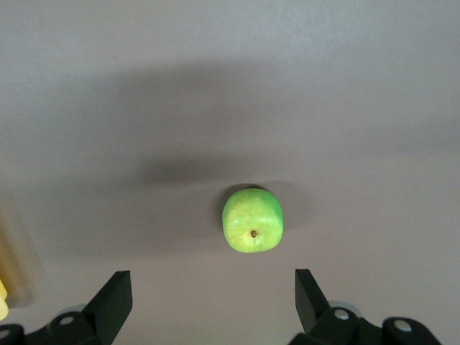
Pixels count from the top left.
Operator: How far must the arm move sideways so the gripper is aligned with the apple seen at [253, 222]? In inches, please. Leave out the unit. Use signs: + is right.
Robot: +1.5
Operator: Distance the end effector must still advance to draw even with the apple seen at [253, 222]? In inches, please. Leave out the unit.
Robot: 6.5
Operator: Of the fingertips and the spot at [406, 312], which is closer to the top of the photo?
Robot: the fingertips
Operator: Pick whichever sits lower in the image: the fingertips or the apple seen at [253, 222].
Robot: the fingertips
